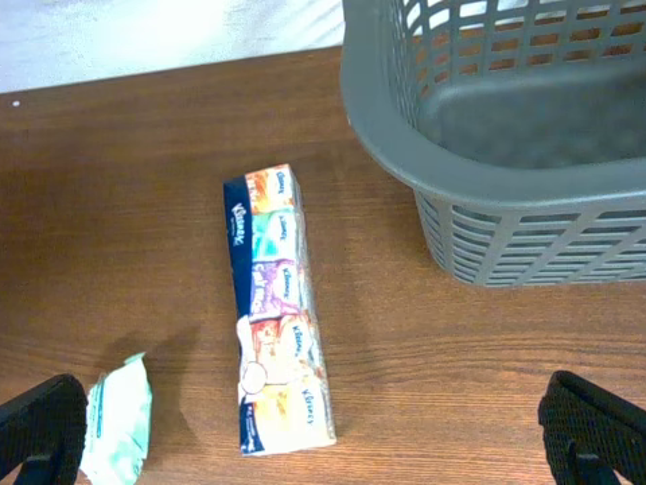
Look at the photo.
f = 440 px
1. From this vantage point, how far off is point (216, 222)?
508mm
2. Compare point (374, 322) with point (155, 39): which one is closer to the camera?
Point (374, 322)
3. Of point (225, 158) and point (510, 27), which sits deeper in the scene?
Point (225, 158)
